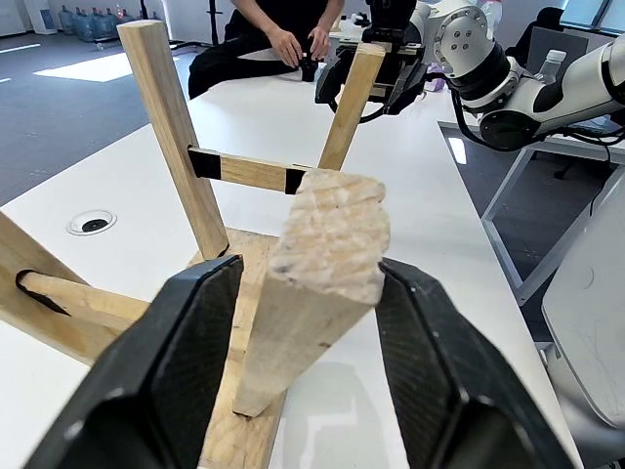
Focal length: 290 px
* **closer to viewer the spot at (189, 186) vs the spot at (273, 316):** spot at (273, 316)
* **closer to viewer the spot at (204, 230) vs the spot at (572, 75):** spot at (204, 230)
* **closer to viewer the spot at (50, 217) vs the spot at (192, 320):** spot at (192, 320)
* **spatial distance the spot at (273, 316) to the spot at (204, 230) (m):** 0.192
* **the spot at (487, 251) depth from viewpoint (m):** 0.421
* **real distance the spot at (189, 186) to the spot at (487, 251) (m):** 0.398
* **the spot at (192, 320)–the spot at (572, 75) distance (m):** 0.440
